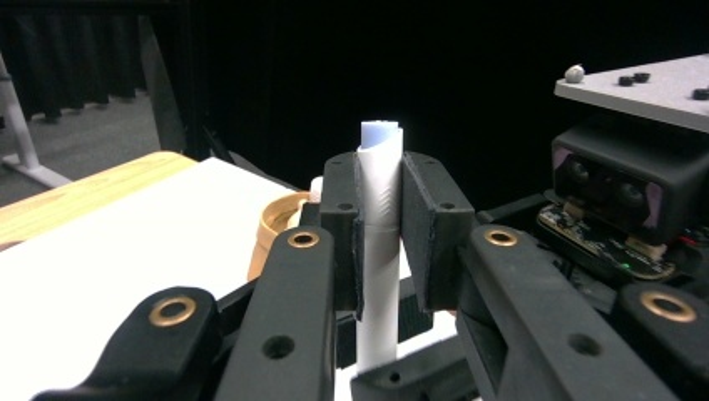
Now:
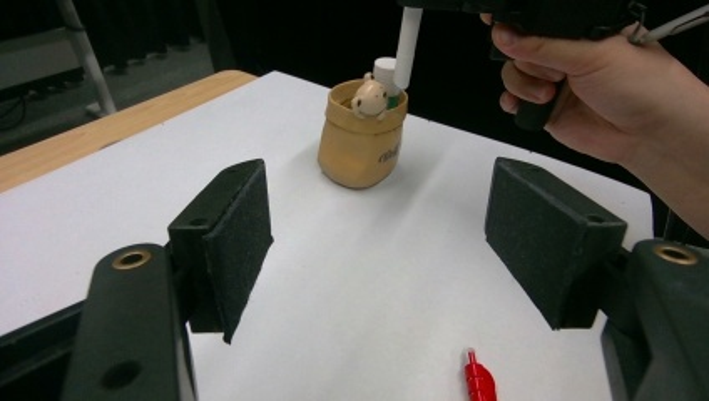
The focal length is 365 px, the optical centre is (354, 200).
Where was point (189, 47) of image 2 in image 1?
[134, 100]
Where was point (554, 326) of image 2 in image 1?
on the gripper
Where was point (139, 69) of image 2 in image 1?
[74, 119]
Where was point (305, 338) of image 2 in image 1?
out of view
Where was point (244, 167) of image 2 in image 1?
on the gripper
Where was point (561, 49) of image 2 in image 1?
hidden
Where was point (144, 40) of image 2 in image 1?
[84, 91]
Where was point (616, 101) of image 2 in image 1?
hidden
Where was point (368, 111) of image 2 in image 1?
hidden
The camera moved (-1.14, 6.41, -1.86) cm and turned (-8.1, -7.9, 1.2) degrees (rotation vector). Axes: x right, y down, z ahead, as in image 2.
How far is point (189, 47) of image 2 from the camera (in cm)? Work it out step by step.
Same point in image 1: (134, 100)
Lens distortion: small
Corrected for the turn = (134, 100) rotated by (8.1, 7.9, -1.2) degrees = (187, 55)
Disparity in y = 55 − 47 = 8 px, too small to triangulate
Depth ≈ 240.7 cm
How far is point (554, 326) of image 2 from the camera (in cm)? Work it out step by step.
Same point in image 1: it moves with the camera, so can't triangulate
Depth ≈ 8.4 cm
